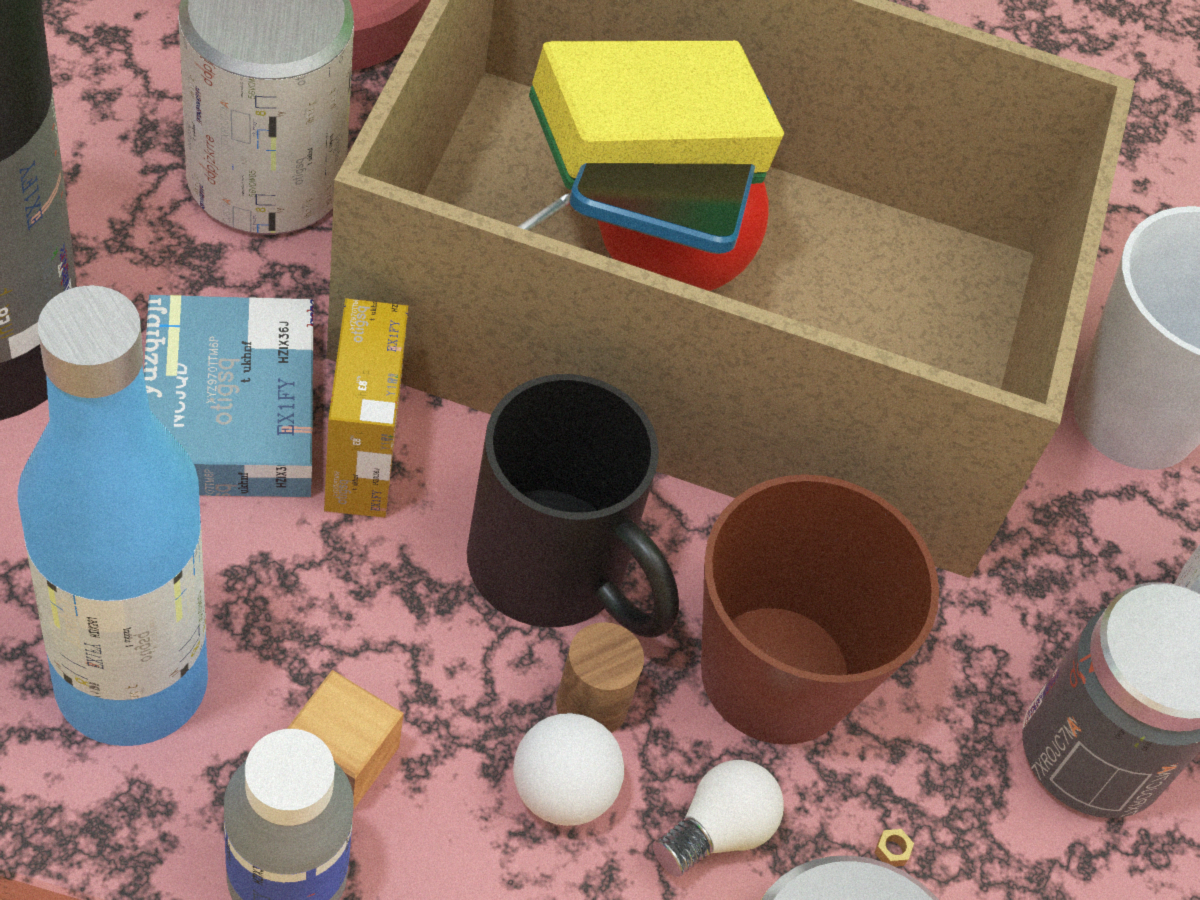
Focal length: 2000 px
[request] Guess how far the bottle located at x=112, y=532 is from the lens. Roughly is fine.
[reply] About 654 mm.
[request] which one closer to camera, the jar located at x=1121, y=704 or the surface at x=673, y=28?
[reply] The jar located at x=1121, y=704.
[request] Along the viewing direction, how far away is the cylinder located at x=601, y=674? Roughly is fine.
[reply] About 774 mm.
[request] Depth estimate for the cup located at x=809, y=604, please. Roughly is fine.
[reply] About 840 mm.
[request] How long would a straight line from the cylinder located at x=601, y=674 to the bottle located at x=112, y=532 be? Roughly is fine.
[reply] About 209 mm.
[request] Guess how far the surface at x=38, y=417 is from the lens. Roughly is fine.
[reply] About 852 mm.
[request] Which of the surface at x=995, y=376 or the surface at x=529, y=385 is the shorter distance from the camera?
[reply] The surface at x=529, y=385.
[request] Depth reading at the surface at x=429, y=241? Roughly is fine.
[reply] About 803 mm.
